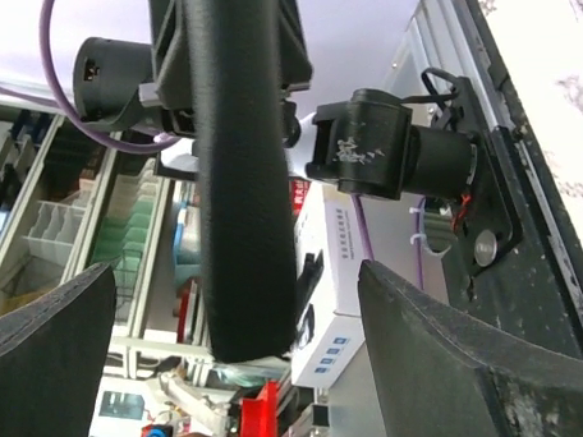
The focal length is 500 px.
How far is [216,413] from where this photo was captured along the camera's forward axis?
105.8cm

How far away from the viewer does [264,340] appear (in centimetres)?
13.0

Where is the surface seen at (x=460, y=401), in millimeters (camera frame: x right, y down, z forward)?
(25, 27, 77)

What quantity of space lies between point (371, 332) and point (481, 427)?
0.063m

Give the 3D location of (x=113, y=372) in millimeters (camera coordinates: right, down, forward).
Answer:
(-805, 694, 2222)

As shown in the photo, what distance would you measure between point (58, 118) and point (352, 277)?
94.85 inches

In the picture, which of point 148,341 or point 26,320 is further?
point 148,341

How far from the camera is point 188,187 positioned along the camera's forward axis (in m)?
2.500

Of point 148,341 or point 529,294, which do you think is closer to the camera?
point 529,294

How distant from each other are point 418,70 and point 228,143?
1.842 feet

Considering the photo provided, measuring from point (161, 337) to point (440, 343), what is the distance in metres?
2.229

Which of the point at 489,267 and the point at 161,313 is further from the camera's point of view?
the point at 161,313

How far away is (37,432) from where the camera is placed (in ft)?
0.300

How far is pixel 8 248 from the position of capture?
2.050 m

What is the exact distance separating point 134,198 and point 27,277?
624 mm

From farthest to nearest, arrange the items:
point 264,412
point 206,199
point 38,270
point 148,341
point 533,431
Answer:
point 38,270
point 148,341
point 264,412
point 206,199
point 533,431

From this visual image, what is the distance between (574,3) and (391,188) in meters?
0.187

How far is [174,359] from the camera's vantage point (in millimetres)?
2121

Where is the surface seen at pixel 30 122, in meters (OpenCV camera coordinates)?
(-1.440, -0.531, 2.644)

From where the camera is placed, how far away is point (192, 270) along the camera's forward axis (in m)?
2.334

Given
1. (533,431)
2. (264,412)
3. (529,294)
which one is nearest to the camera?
(533,431)

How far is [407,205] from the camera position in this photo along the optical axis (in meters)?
0.602

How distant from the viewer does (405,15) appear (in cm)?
67.0
